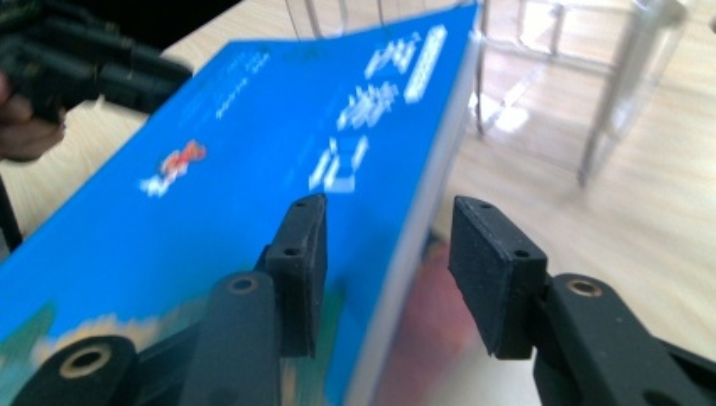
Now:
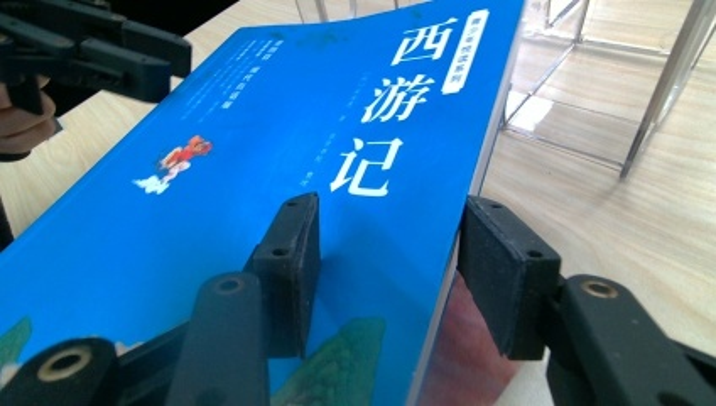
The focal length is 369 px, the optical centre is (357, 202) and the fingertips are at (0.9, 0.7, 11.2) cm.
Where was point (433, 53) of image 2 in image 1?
[399, 64]
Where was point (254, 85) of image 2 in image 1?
[243, 95]
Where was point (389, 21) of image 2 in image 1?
[363, 39]
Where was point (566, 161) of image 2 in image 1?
[532, 167]
